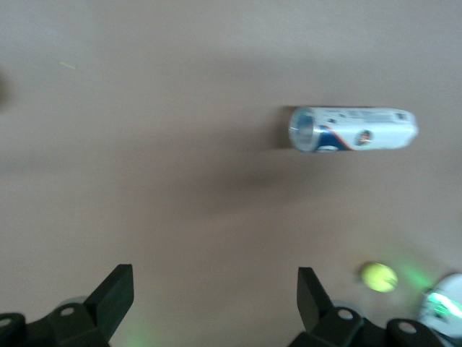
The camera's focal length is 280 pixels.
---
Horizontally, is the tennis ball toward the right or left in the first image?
Right

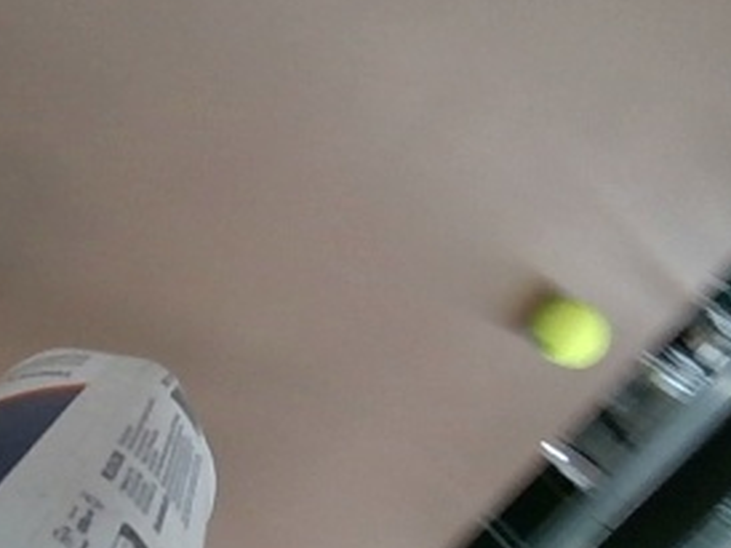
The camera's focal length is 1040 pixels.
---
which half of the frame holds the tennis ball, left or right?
Right

